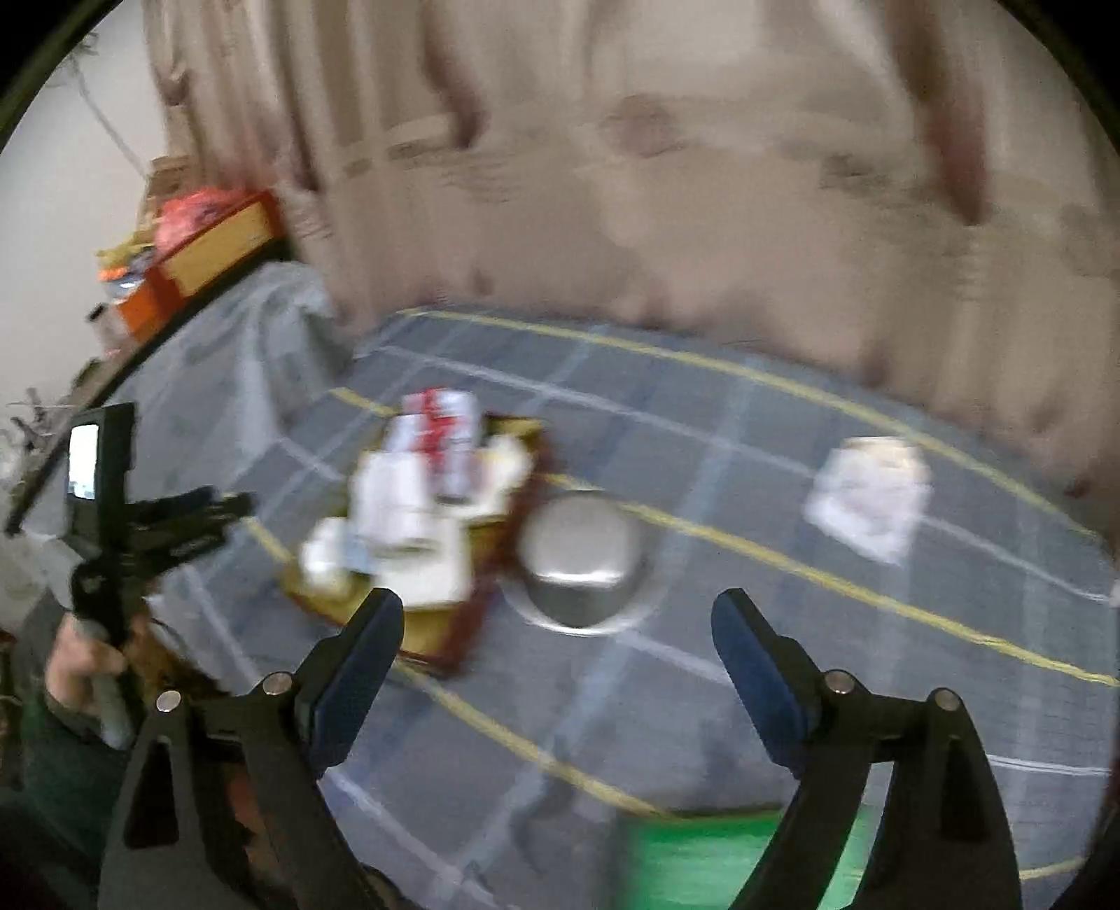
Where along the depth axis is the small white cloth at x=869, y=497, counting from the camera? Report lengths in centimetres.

31.9

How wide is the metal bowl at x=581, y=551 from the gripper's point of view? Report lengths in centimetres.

9.6

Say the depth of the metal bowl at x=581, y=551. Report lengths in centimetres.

30.7

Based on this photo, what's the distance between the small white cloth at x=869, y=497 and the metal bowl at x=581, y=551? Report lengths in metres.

0.269

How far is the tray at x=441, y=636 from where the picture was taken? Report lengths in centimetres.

27.2

